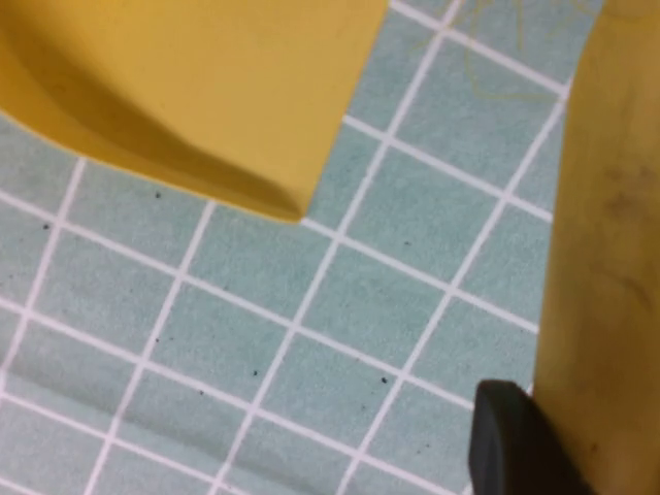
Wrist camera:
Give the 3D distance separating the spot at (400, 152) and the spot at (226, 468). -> 15.0 centimetres.
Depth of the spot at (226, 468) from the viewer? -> 26.5 centimetres.
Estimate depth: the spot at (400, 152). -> 22.9 centimetres.
